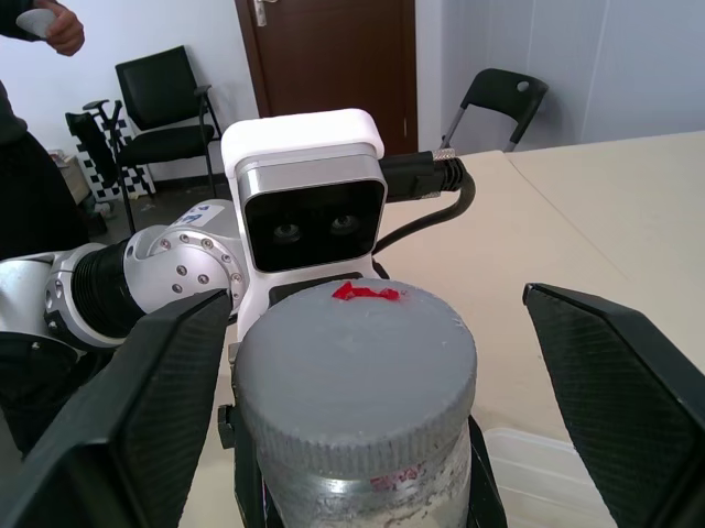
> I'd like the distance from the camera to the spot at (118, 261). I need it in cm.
Roughly 23.1 cm from the viewpoint.
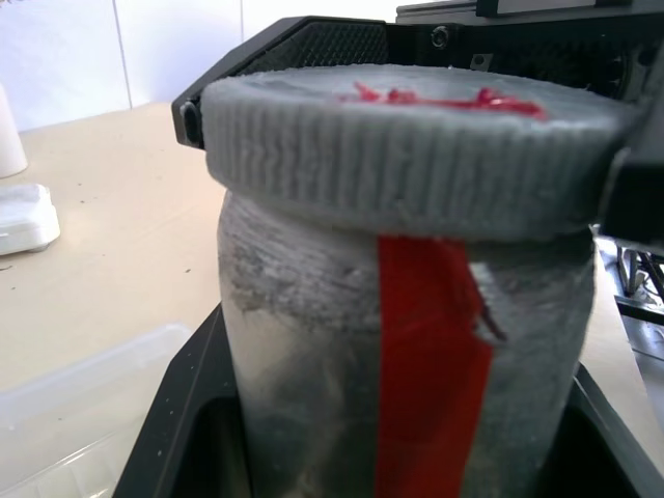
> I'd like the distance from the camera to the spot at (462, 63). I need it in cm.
Roughly 9.8 cm from the viewpoint.
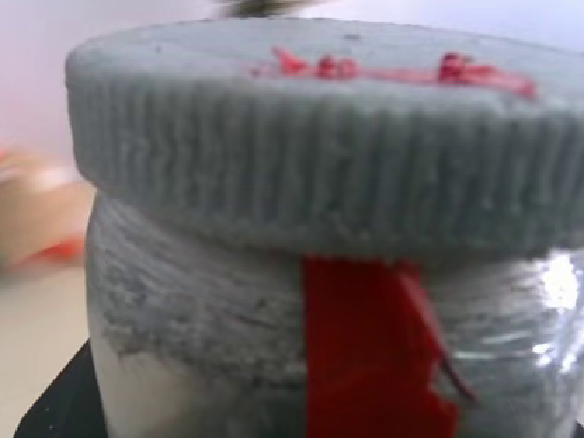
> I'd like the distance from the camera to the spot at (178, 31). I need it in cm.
Roughly 7.4 cm from the viewpoint.
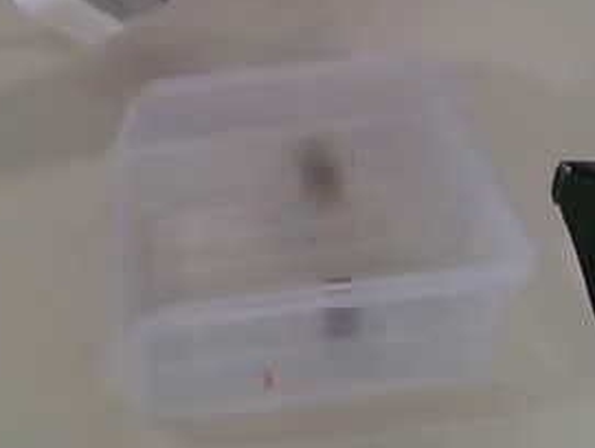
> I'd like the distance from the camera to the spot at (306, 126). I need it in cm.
Roughly 31.2 cm from the viewpoint.
